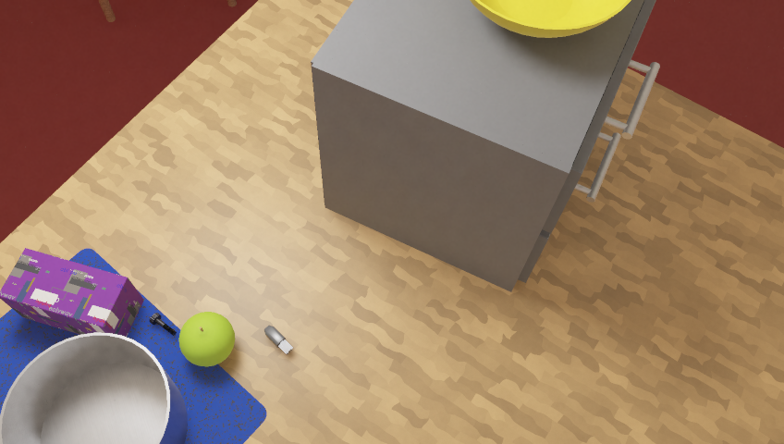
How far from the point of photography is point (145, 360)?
825 millimetres

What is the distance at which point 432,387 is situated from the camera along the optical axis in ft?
2.81

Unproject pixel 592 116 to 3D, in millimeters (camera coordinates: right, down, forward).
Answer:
(192, -102, 693)

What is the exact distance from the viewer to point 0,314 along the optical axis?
87.9 cm

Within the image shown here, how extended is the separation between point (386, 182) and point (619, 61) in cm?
28.3

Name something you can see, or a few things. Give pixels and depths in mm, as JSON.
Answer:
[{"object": "box", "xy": [70, 295], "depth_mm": 818}]

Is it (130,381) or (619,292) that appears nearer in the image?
(130,381)

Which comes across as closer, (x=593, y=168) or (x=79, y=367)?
(x=79, y=367)

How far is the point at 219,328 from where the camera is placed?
32.48 inches

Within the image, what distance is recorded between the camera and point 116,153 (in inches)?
39.07

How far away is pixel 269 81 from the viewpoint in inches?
41.67

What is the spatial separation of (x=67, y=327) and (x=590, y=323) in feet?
2.09

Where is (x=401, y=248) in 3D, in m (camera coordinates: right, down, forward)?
(0.013, 0.034, 0.941)

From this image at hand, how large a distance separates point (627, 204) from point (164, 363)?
2.083ft

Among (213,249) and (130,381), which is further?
(213,249)

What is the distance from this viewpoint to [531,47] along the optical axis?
2.396 ft

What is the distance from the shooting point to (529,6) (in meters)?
0.75

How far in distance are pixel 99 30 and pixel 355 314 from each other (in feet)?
5.77
